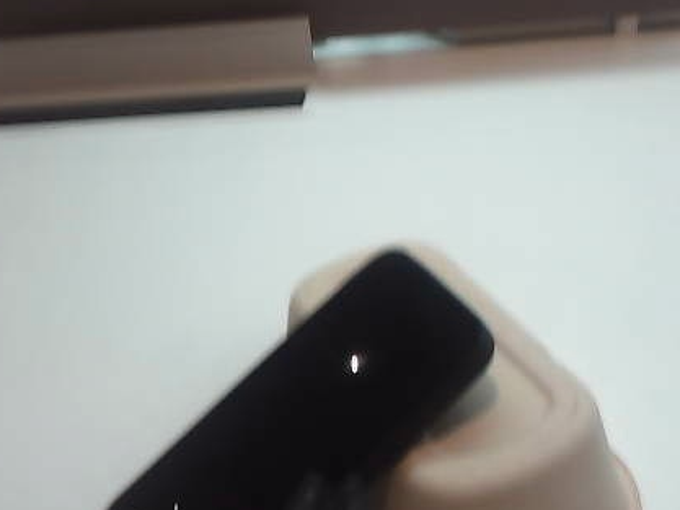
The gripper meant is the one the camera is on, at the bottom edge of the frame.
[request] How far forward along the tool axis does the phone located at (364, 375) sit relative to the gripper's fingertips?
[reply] Still 0.143 meters.
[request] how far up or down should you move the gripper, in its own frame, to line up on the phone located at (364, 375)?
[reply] Shift 0.113 meters down.
